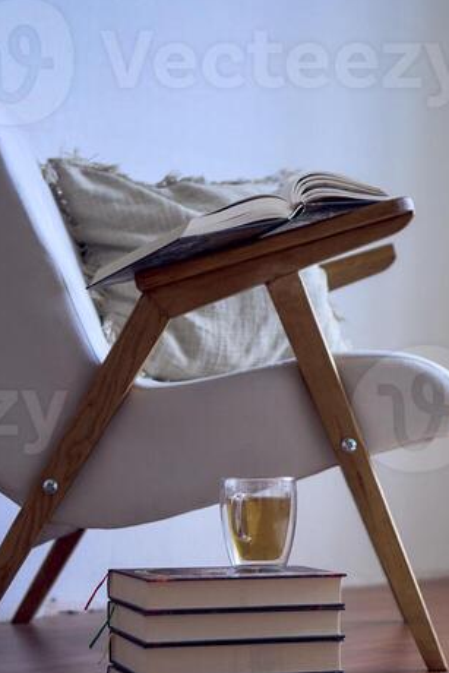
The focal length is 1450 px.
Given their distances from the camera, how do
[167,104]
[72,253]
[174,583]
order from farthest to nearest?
1. [167,104]
2. [72,253]
3. [174,583]

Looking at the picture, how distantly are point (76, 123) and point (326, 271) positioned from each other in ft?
1.82

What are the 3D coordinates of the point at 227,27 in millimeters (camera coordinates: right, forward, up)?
(7, 3112, 652)

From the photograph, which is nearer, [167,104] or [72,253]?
[72,253]

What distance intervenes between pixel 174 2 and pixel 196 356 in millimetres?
867

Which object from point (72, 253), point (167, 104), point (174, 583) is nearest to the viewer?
point (174, 583)

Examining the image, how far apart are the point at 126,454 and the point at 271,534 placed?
0.29m

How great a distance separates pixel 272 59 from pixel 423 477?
1079mm

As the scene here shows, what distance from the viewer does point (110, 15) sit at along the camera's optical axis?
2.88 m

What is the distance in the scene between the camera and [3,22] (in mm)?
2698

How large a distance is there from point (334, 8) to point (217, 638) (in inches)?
81.5

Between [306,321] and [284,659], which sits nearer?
[284,659]

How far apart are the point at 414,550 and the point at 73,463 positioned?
171 cm

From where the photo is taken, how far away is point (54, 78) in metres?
2.78

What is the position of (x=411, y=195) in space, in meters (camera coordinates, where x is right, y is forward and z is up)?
(0.45, 3.52, 0.34)

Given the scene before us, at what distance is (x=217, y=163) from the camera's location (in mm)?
3076

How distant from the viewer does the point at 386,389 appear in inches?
77.0

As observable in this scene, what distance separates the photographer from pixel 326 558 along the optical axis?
127 inches

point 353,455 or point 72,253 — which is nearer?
point 353,455

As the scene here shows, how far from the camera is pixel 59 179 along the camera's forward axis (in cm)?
258

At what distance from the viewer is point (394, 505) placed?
3455mm

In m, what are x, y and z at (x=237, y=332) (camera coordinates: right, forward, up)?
(0.02, 2.57, 0.01)

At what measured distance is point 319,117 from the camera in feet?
10.8
